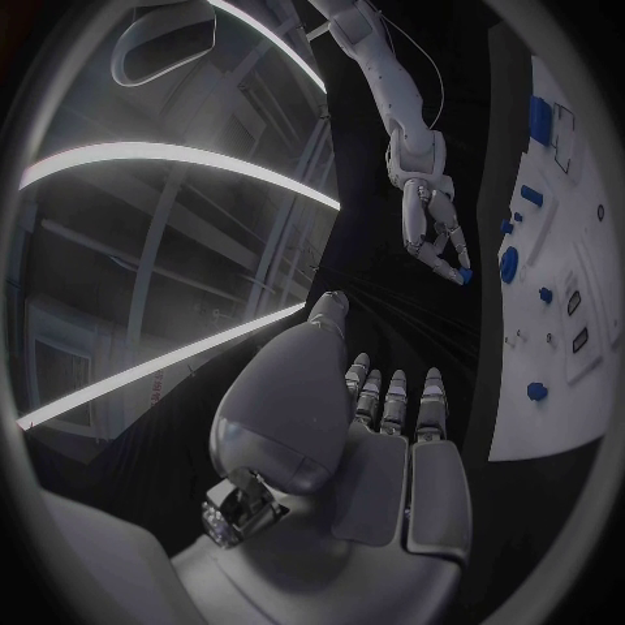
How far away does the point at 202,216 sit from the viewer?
1.837 metres

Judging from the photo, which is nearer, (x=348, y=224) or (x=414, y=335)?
(x=414, y=335)

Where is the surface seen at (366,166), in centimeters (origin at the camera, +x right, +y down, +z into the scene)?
(45.6, -105.0, 130.8)

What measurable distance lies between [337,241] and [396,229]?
0.590 metres

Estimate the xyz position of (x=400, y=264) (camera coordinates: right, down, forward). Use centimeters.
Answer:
(67.6, -31.4, 127.5)

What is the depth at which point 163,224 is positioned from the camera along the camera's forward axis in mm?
1292

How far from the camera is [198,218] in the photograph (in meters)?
1.666

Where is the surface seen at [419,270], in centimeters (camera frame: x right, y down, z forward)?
(79.2, -26.7, 117.3)

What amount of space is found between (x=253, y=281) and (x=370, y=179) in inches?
75.38

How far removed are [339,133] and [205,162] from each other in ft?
3.976

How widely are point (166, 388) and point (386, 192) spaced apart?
10.407ft

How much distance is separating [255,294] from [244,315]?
0.317 metres

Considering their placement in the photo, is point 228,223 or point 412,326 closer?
point 412,326

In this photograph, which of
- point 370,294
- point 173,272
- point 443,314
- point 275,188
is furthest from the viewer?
point 275,188

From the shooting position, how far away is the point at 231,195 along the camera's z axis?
6.702 feet

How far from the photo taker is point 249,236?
243.8 cm

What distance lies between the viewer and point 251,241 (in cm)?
248.6

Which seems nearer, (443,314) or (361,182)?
(443,314)

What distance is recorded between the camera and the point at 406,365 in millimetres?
943

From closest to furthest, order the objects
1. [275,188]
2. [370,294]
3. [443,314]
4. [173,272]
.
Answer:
[443,314] → [370,294] → [173,272] → [275,188]

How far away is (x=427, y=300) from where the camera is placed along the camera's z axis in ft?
3.671

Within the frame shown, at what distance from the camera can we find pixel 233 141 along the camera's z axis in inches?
68.78

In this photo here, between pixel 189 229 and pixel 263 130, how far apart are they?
1.618m
